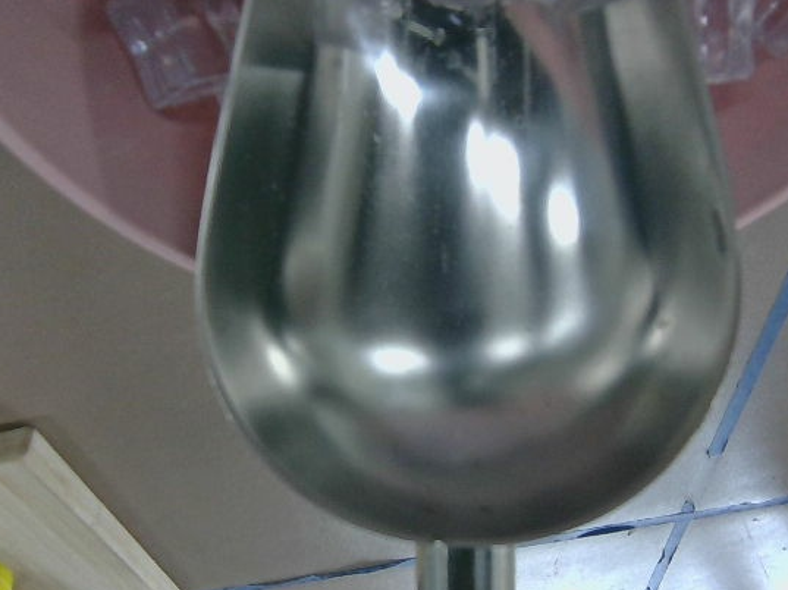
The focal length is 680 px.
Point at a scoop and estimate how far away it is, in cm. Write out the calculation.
Location: (468, 267)
Opposite edges: (204, 340), (731, 340)
Apparent size = 731 - 204 = 527 px
True size: about 9.0 cm
Depth = focal length * true size / apparent size = 680 * 9.0 / 527 = 11.6 cm
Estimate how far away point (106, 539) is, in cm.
35.4
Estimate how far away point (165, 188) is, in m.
0.140
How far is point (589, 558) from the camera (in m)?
0.489
